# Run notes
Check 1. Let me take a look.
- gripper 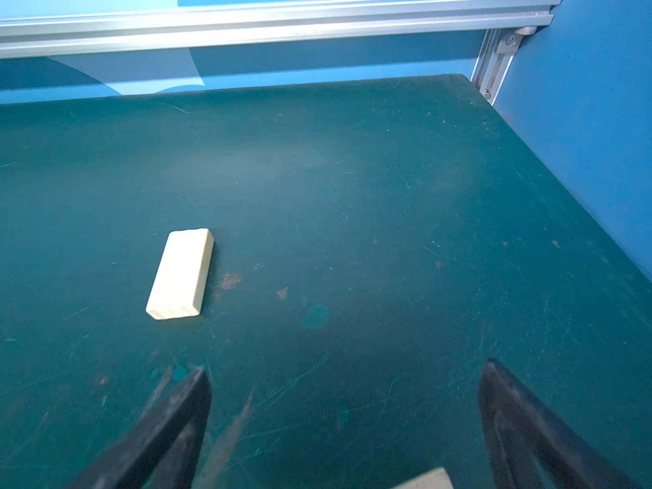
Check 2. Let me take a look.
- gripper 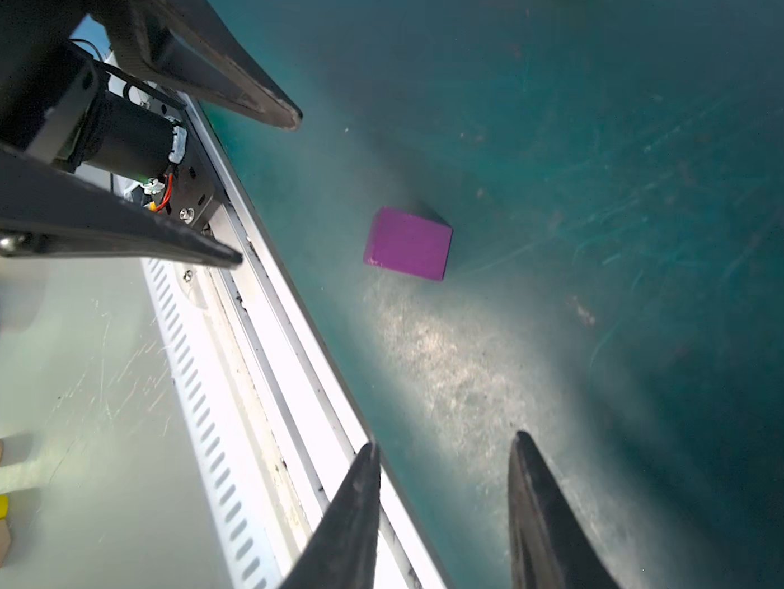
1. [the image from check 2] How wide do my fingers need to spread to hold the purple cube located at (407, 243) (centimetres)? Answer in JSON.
{"value_cm": 2.9}
